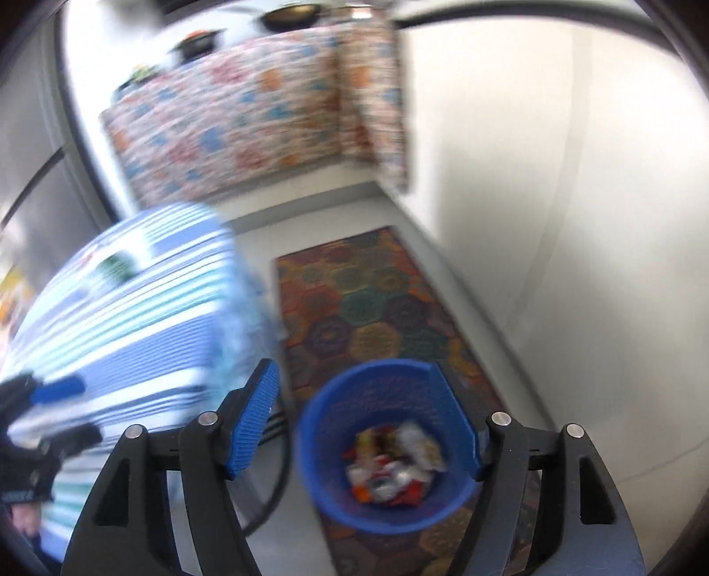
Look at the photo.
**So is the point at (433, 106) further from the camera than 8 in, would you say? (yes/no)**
Yes

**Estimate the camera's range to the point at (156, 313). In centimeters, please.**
About 23.2 cm from the camera.

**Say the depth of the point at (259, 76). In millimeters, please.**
About 666 mm.

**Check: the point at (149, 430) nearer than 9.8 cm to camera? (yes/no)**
No

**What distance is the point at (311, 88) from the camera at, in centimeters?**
Roughly 75.4 cm from the viewpoint.

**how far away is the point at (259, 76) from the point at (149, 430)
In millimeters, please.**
~998 mm

